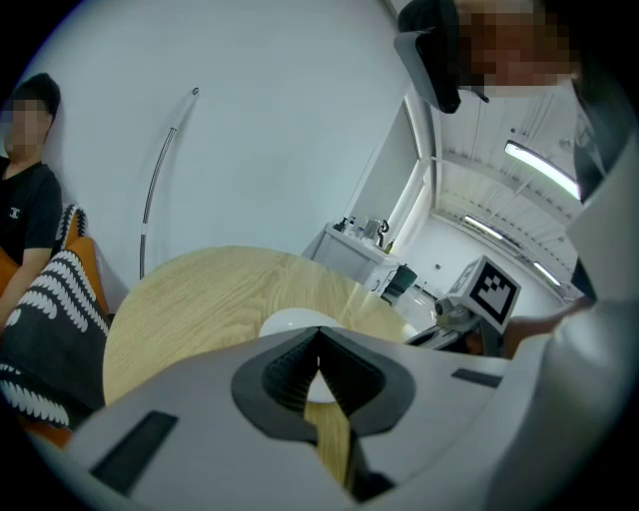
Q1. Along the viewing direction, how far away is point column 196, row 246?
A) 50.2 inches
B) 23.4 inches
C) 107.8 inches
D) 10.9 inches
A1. B

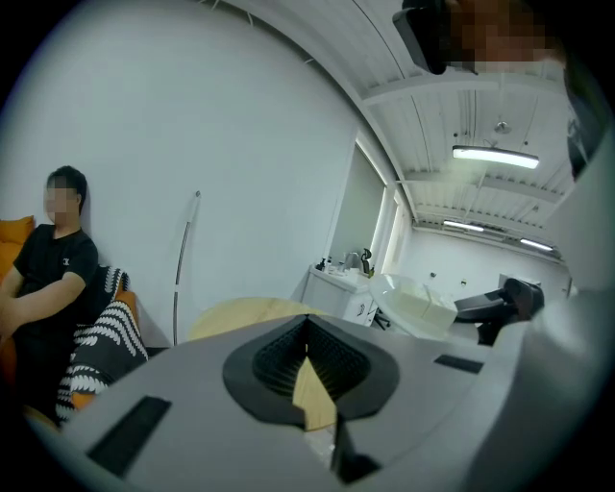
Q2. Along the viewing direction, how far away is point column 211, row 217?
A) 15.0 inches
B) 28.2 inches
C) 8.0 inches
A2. B

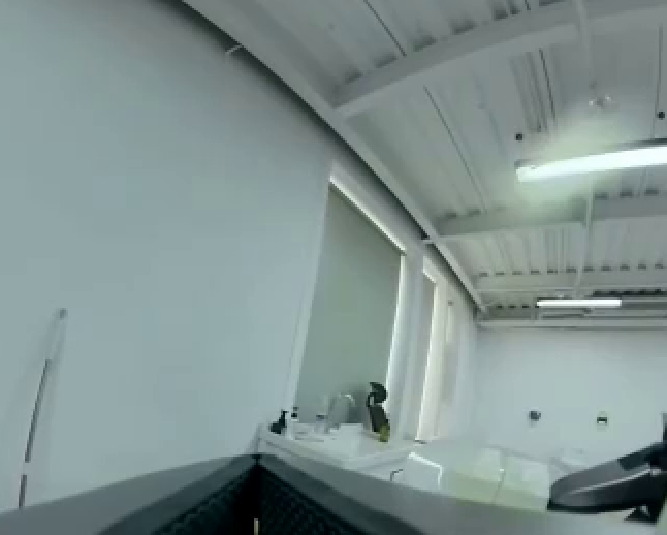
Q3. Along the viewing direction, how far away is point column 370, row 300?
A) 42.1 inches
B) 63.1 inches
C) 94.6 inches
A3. C

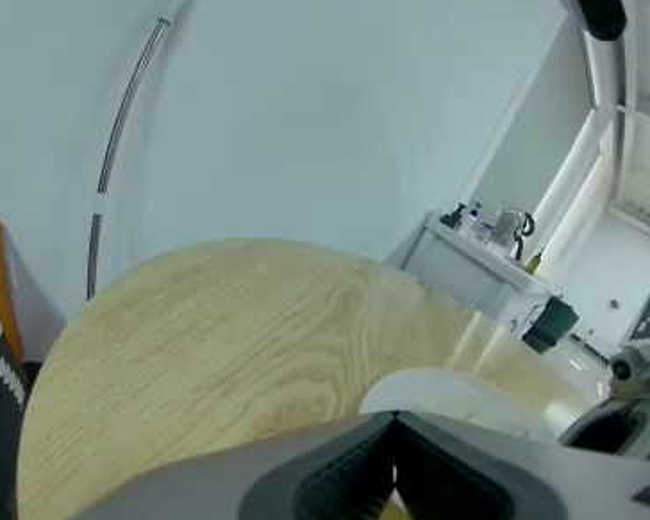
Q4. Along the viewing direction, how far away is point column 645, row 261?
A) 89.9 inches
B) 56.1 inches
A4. A

